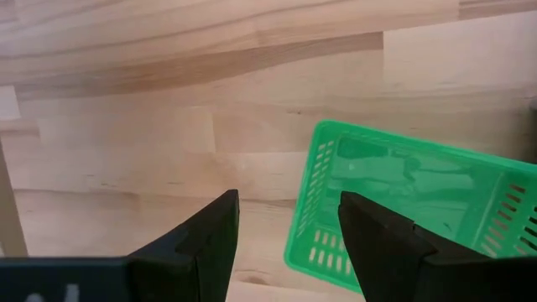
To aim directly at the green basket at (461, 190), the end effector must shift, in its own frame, down.
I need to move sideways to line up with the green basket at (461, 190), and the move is 144 millimeters right.
